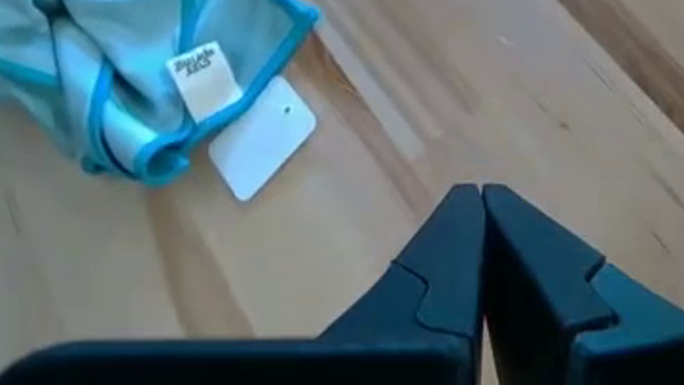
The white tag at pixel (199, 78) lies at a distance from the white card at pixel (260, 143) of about four centimetres.
